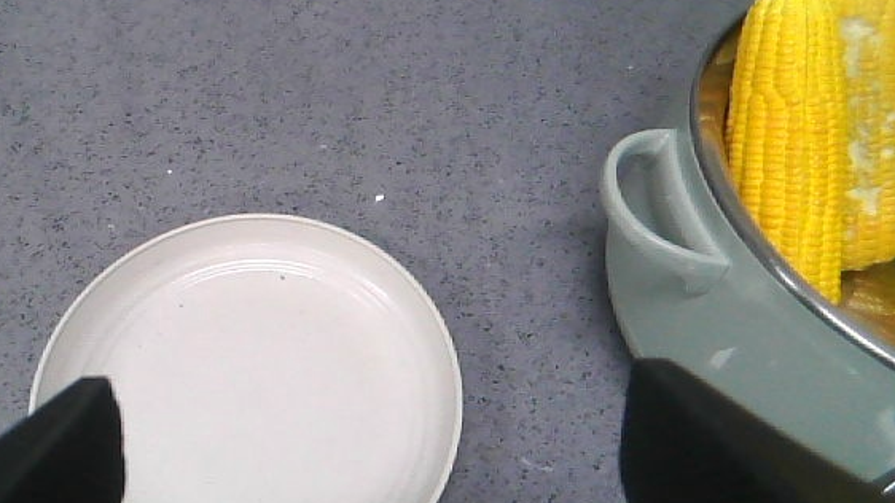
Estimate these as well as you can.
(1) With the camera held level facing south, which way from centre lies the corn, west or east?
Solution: west
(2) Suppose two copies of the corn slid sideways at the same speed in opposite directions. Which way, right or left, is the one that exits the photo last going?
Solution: left
